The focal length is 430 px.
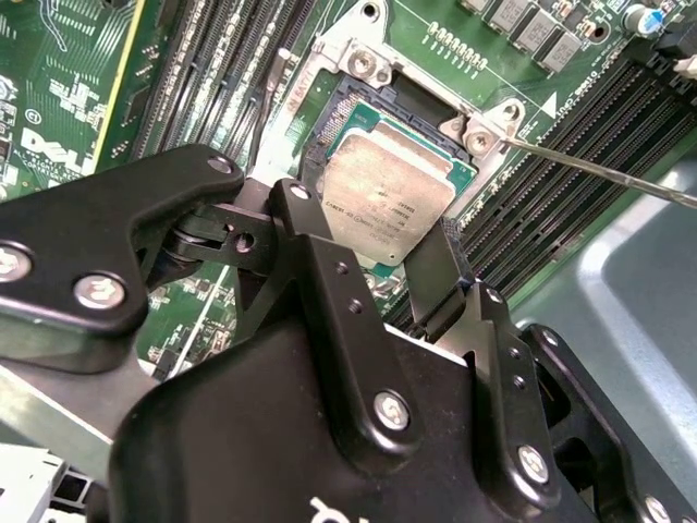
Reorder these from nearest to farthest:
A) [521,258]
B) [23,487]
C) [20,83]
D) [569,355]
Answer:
[569,355] → [20,83] → [521,258] → [23,487]

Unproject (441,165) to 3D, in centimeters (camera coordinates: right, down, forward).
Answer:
(3.2, -3.2, 14.4)

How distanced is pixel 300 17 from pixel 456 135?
62mm

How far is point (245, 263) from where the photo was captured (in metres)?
0.110

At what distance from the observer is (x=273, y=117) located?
0.145 metres

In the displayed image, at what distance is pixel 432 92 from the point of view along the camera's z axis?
13.6cm

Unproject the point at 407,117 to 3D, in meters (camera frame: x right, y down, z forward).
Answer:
(0.020, -0.047, 0.142)

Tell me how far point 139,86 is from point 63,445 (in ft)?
0.336

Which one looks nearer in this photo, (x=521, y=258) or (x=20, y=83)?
(x=20, y=83)

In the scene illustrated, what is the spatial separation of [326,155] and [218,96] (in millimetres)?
40

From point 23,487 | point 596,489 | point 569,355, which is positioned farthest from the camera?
point 23,487

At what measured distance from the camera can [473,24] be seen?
128mm

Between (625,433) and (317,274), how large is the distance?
8.2cm

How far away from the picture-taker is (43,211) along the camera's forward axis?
68 mm

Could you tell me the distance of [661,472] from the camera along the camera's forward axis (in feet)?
0.309

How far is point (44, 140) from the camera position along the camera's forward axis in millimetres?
153

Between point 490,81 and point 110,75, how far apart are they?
12.3 cm

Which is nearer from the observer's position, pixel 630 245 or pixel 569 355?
pixel 569 355

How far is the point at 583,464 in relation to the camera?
9.9cm

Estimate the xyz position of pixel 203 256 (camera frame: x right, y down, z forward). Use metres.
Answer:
(-0.034, -0.001, 0.104)

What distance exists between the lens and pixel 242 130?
0.482 ft

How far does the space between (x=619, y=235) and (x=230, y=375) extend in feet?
0.529

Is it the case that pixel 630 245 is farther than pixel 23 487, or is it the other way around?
pixel 23 487
